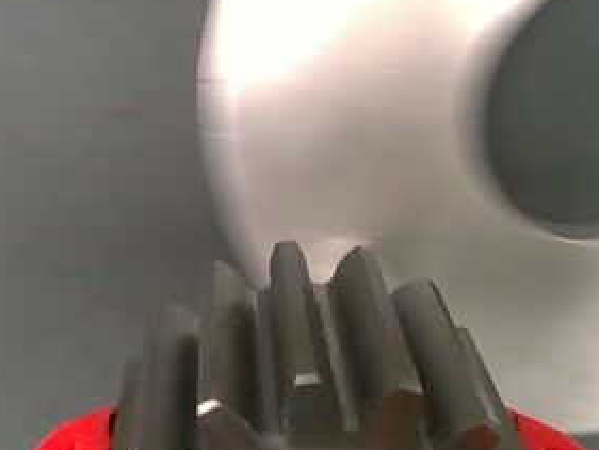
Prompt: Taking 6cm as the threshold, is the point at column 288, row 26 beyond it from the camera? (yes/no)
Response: yes

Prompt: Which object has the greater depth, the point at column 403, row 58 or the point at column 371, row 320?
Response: I'd go with the point at column 403, row 58.

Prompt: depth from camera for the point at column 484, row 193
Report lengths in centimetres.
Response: The depth is 15.2cm.

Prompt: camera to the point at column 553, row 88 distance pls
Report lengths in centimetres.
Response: Around 15.2cm.

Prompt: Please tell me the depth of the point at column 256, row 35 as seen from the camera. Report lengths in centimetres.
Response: Close to 13.7cm.

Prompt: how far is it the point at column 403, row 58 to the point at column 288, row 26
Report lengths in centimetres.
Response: About 2.0cm apart.

